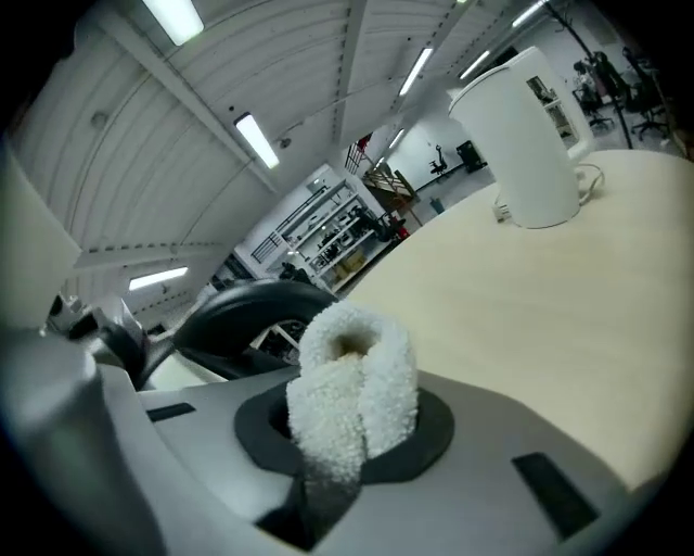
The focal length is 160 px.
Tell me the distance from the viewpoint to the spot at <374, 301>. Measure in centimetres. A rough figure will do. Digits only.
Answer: 43
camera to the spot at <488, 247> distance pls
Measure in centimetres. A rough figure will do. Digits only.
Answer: 25
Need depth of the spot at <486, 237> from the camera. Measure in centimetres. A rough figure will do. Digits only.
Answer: 27
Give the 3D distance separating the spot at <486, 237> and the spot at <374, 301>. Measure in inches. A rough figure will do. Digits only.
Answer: 12
